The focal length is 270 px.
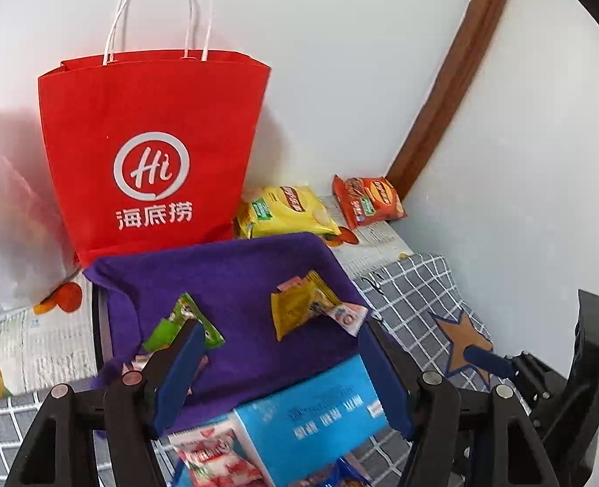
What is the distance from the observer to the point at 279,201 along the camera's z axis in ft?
1.477

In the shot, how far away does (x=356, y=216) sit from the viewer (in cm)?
54.4

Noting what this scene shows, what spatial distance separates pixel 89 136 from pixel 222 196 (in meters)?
0.176

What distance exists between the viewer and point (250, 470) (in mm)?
181

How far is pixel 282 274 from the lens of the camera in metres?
0.395

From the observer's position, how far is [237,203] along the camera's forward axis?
0.340 metres

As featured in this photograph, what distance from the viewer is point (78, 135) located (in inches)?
6.75

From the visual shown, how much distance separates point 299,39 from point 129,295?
1.377 ft

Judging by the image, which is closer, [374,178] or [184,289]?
[184,289]

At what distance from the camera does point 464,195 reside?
543mm

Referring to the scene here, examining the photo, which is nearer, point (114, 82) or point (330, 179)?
point (114, 82)

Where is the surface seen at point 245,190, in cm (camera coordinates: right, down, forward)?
(-9.0, -9.1, 44.7)

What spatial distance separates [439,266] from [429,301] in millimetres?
141

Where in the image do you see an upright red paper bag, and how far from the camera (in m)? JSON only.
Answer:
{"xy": [150, 155], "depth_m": 0.236}

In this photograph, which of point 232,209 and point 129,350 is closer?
point 129,350

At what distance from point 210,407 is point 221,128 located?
0.903 feet

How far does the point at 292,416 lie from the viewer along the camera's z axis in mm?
204

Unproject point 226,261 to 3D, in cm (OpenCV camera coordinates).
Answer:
(-10.2, 2.6, 37.3)
